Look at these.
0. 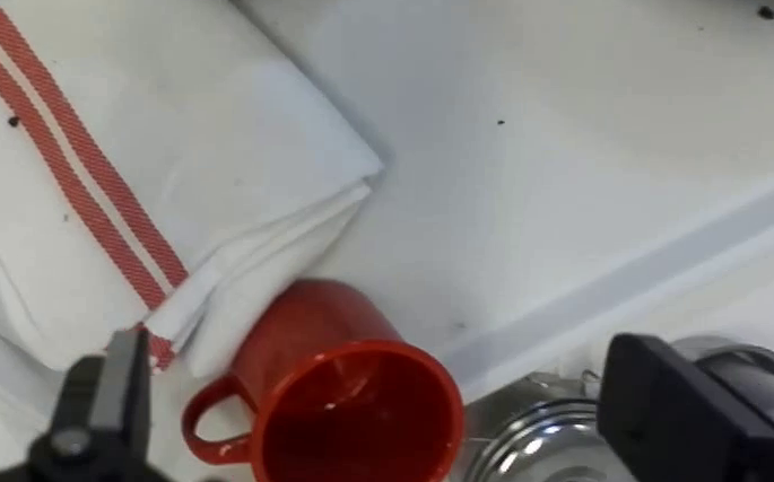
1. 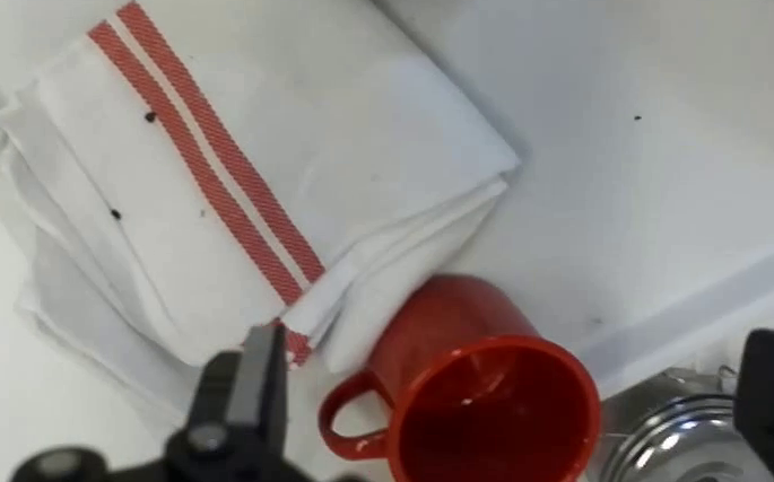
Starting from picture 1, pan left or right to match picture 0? right
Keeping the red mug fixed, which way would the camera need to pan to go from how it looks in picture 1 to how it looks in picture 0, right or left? right
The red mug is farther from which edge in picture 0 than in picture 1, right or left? right
